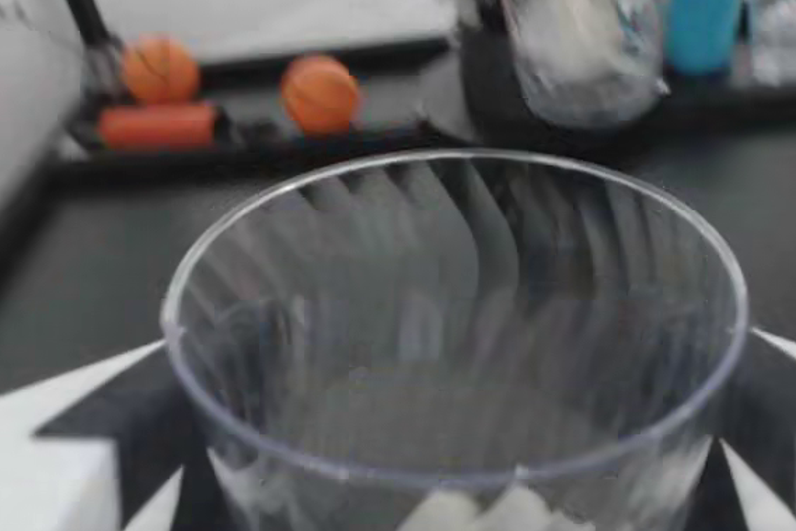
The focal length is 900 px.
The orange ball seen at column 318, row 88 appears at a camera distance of 73 cm.
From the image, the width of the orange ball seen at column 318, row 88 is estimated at 6 cm.
